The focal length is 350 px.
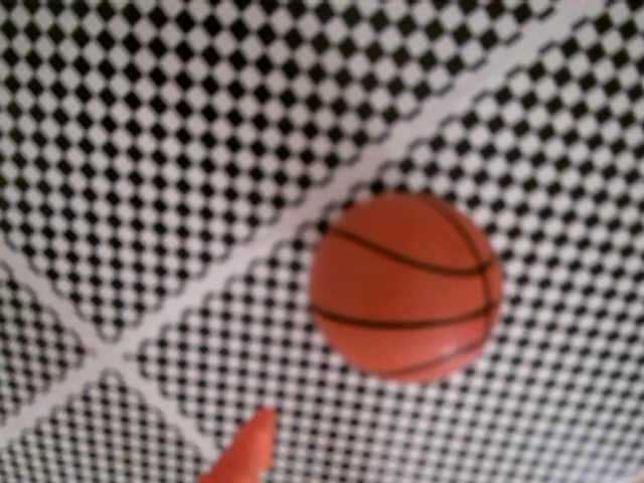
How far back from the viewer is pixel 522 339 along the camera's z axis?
155 millimetres

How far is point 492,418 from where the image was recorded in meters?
0.164

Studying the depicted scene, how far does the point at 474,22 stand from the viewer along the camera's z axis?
11.4cm

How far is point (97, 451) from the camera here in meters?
0.180

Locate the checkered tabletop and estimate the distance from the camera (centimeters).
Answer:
(150, 150), 13.0 centimeters

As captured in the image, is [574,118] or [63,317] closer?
[574,118]

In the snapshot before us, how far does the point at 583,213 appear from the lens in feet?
0.433

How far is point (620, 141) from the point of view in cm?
12.9

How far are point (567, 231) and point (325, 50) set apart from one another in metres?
0.113

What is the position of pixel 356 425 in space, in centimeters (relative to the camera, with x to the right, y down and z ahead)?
(1.8, 8.9, 17.4)

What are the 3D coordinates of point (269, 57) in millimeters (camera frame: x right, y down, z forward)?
(-18, -67, 124)

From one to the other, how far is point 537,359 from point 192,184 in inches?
6.57

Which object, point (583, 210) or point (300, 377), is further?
point (300, 377)

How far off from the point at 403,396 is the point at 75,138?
0.180 m

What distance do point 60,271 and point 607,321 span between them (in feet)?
0.749

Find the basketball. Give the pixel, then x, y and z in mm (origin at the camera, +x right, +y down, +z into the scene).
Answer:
(403,285), at (20, 9, 84)

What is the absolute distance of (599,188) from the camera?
0.132 m

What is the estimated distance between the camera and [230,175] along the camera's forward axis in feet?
0.455

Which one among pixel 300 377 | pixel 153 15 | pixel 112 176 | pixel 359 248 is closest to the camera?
pixel 359 248
